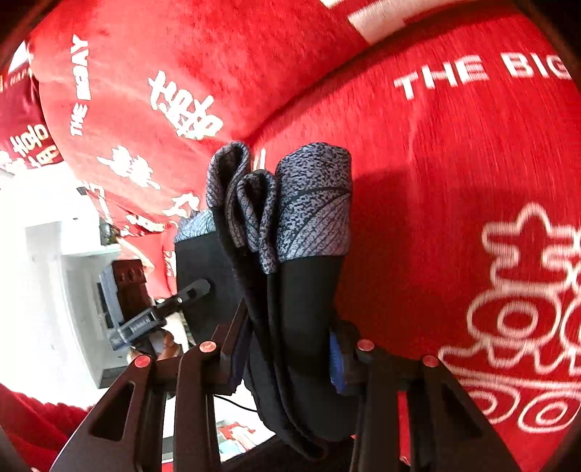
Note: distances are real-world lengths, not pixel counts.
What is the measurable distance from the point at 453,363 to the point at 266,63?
30.9 centimetres

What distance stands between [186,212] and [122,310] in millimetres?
685

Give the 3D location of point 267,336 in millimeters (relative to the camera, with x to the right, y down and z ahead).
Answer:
(-10, 45, 105)

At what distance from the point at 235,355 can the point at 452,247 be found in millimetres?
145

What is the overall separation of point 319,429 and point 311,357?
64 mm

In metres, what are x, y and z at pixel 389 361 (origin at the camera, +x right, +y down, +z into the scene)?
(0.036, 0.040, 0.065)

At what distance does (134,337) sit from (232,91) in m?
0.312

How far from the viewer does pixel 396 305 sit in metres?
0.160

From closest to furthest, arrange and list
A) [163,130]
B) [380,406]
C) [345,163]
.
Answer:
[380,406]
[345,163]
[163,130]

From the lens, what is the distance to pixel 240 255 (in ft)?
0.329

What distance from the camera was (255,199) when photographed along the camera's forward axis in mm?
99

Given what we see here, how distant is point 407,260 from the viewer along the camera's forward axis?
0.151 m

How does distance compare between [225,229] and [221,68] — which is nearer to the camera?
[225,229]

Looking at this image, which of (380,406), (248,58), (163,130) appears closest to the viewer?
(380,406)

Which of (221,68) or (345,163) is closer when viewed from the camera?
(345,163)

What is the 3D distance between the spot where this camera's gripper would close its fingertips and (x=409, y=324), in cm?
10.2

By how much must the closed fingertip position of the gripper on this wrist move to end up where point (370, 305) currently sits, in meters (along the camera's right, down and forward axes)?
(0.072, 0.015, 0.051)

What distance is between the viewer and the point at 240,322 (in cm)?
9.5

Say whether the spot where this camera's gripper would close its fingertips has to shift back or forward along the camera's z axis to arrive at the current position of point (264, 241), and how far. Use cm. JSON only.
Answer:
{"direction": "back", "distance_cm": 3.4}

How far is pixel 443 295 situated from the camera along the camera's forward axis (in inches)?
5.02

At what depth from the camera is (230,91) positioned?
0.206 meters

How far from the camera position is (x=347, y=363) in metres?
0.071

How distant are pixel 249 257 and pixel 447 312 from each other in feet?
0.460

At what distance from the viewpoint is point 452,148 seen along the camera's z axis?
0.110 metres

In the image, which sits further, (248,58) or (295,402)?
(248,58)

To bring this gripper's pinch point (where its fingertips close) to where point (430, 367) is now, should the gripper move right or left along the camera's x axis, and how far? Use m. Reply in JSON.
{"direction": "right", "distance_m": 0.050}

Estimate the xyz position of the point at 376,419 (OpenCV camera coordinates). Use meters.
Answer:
(0.024, 0.047, 0.043)
